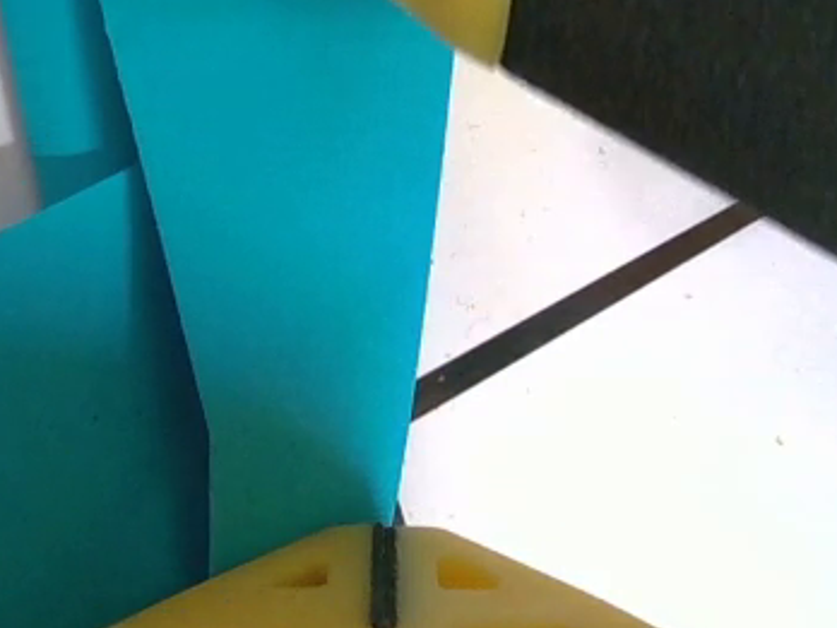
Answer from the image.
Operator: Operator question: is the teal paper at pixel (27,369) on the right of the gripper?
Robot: no
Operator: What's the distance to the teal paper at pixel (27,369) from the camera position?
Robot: Roughly 7.5 cm from the viewpoint.
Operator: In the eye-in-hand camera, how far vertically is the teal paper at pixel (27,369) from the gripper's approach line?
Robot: 2.9 cm up in the tool frame.
